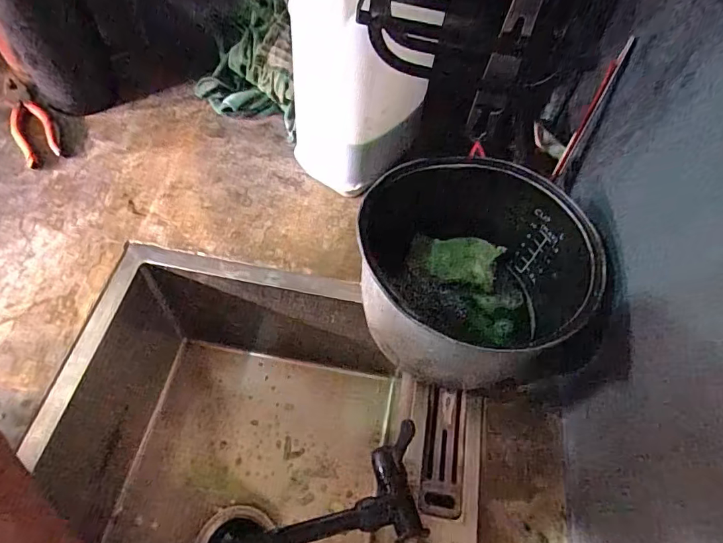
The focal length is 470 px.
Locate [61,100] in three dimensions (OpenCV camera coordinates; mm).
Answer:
(-431, -245, 679)

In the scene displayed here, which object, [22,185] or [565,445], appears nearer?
[565,445]

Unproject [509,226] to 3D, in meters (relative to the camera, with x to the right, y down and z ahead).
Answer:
(0.173, -0.053, 0.552)

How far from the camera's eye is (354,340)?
649mm

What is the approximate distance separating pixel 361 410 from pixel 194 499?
0.830 feet

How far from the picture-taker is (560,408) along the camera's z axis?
1.672 ft

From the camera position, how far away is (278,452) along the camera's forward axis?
674 millimetres

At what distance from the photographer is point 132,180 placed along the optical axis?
0.643m

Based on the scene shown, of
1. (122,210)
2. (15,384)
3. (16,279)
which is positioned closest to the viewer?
(15,384)

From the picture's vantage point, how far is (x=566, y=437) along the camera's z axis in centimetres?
49.6

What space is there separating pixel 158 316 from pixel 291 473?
283 millimetres

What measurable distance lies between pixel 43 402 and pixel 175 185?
1.004 feet

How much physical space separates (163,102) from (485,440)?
66.2 cm

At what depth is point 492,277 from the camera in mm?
568

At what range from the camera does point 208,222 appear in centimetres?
61.6

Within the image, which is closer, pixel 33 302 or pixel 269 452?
pixel 33 302

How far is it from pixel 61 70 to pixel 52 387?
1.449 ft

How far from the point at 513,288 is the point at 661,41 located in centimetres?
29.9

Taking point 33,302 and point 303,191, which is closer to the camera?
point 33,302

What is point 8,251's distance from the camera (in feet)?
1.866

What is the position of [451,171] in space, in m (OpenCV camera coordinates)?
(0.098, -0.109, 0.516)

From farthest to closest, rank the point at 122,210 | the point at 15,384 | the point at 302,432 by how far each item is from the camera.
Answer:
the point at 302,432
the point at 122,210
the point at 15,384

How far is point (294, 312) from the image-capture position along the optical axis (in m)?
0.616
